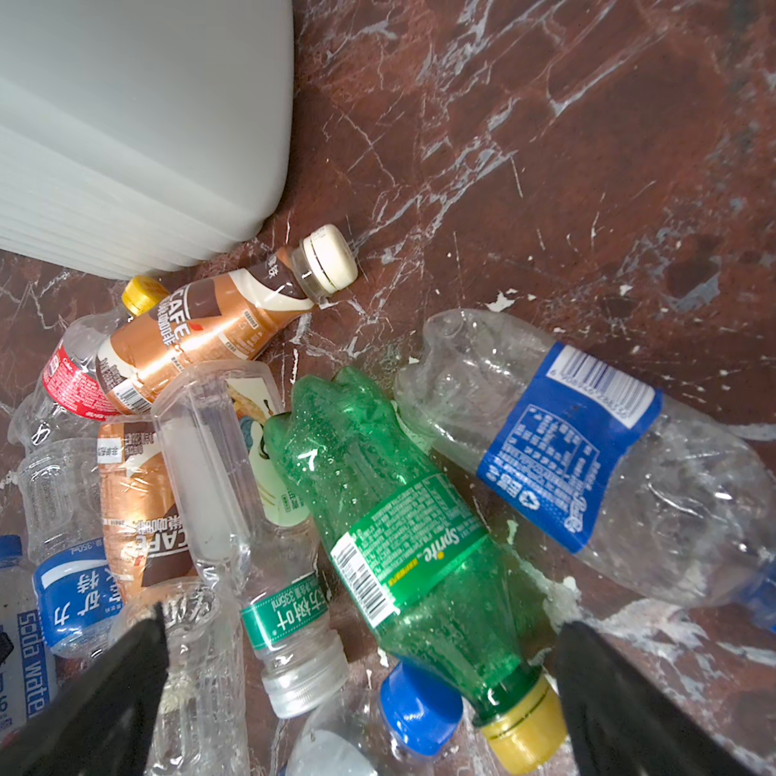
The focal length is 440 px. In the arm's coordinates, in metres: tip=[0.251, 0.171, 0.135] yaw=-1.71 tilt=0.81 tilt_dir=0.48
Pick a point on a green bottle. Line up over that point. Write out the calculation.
Green bottle: at (412, 551)
Spot straight below the gripper: (458, 573)
Offset right in the picture: about -0.014 m
Offset up in the picture: about 0.007 m
Picture right, in the arm's axes = (cos(yaw), sin(yaw)) = (cos(-1.71), sin(-1.71)) = (-0.139, -0.990)
Picture up, in the arm's axes = (-sin(yaw), cos(yaw)) = (0.990, -0.139)
Move = offset right * picture right + offset up * picture up = -0.014 * (-0.139, -0.990) + 0.007 * (0.990, -0.139) = (0.009, 0.013) m
New position = tip + move = (0.251, 0.171) + (0.009, 0.013) = (0.260, 0.184) m
Distance to move = sqrt(0.009^2 + 0.013^2) = 0.016 m
Lined up before moving (within 0.02 m)? 0.016 < 0.02, so yes
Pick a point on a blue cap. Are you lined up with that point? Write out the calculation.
Blue cap: at (420, 704)
Spot straight below the gripper: (458, 573)
Offset right in the picture: about -0.020 m
Offset up in the picture: about -0.048 m
Picture right, in the arm's axes = (cos(yaw), sin(yaw)) = (cos(-1.71), sin(-1.71)) = (-0.139, -0.990)
Picture up, in the arm's axes = (-sin(yaw), cos(yaw)) = (0.990, -0.139)
Move = offset right * picture right + offset up * picture up = -0.020 * (-0.139, -0.990) + (-0.048) * (0.990, -0.139) = (-0.045, 0.026) m
New position = tip + move = (0.251, 0.171) + (-0.045, 0.026) = (0.206, 0.197) m
Distance to move = sqrt((-0.045)^2 + 0.026^2) = 0.052 m
Lined up (within 0.02 m)? 0.052 >= 0.02, so no
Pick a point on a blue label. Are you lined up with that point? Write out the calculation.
Blue label: at (584, 410)
Spot straight below the gripper: (458, 573)
Offset right in the picture: about 0.044 m
Offset up in the picture: about 0.053 m
Picture right, in the arm's axes = (cos(yaw), sin(yaw)) = (cos(-1.71), sin(-1.71)) = (-0.139, -0.990)
Picture up, in the arm's axes = (-sin(yaw), cos(yaw)) = (0.990, -0.139)
Move = offset right * picture right + offset up * picture up = 0.044 * (-0.139, -0.990) + 0.053 * (0.990, -0.139) = (0.046, -0.051) m
New position = tip + move = (0.251, 0.171) + (0.046, -0.051) = (0.297, 0.120) m
Distance to move = sqrt(0.046^2 + (-0.051)^2) = 0.069 m
Lined up (within 0.02 m)? 0.069 >= 0.02, so no
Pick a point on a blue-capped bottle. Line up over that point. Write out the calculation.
Blue-capped bottle: at (636, 480)
Spot straight below the gripper: (458, 573)
Offset right in the picture: about 0.057 m
Offset up in the picture: about 0.030 m
Picture right, in the arm's axes = (cos(yaw), sin(yaw)) = (cos(-1.71), sin(-1.71)) = (-0.139, -0.990)
Picture up, in the arm's axes = (-sin(yaw), cos(yaw)) = (0.990, -0.139)
Move = offset right * picture right + offset up * picture up = 0.057 * (-0.139, -0.990) + 0.030 * (0.990, -0.139) = (0.022, -0.061) m
New position = tip + move = (0.251, 0.171) + (0.022, -0.061) = (0.273, 0.110) m
Distance to move = sqrt(0.022^2 + (-0.061)^2) = 0.065 m
Lined up before moving (within 0.02 m)? 0.065 >= 0.02, so no
